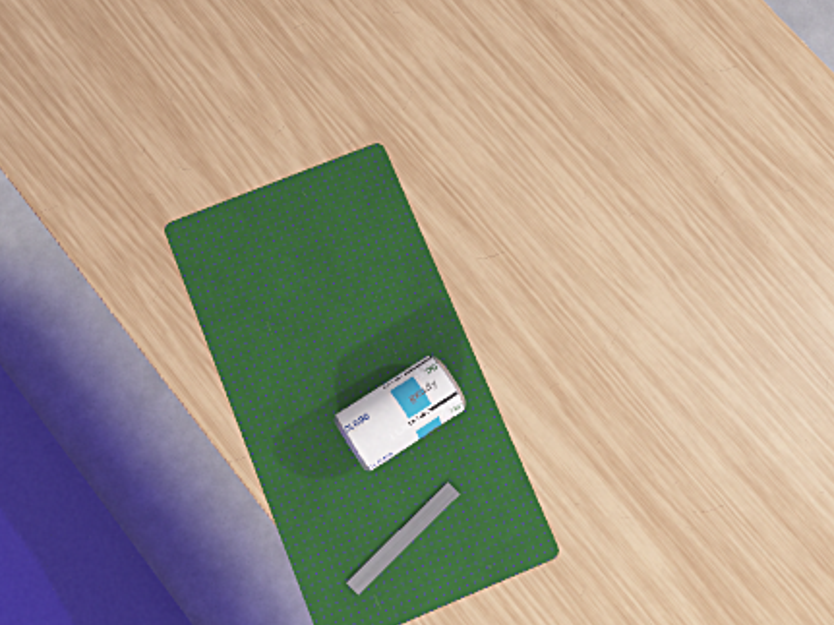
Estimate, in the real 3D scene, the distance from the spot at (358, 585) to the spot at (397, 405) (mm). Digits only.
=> 193
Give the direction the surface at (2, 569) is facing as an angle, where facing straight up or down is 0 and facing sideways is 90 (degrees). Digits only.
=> 90
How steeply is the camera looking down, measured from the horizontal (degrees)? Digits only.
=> 77
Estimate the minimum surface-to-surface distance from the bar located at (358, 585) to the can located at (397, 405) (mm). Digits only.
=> 59
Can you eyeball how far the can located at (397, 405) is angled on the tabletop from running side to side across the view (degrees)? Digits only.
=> 33
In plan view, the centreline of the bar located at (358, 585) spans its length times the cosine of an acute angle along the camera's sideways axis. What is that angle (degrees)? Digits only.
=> 44
